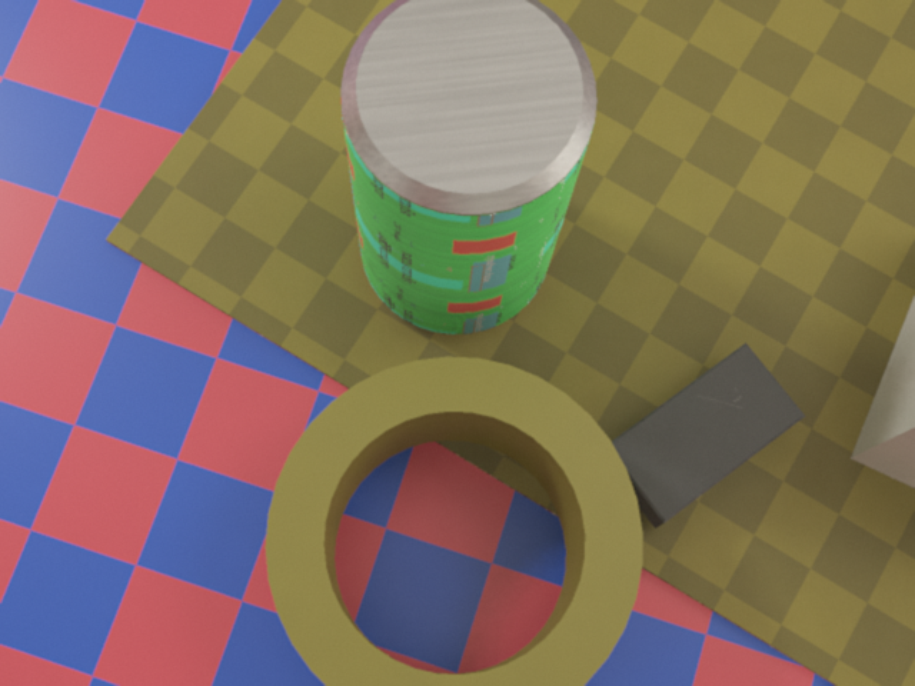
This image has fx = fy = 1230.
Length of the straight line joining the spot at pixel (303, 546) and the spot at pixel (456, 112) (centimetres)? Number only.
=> 13.3
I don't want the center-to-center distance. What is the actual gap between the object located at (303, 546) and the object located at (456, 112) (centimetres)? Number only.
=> 1.9
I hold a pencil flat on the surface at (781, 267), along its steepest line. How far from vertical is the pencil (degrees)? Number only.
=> 90
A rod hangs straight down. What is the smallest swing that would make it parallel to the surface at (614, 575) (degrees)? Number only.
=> 90
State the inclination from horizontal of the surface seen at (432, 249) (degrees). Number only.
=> 90
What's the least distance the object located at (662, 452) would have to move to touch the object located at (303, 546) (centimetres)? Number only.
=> 0.5
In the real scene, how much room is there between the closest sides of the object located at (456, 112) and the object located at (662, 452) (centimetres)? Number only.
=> 5.4
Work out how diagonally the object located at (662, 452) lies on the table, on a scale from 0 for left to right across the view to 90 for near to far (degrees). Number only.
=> 36
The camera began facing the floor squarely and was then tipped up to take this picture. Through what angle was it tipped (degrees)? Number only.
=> 15
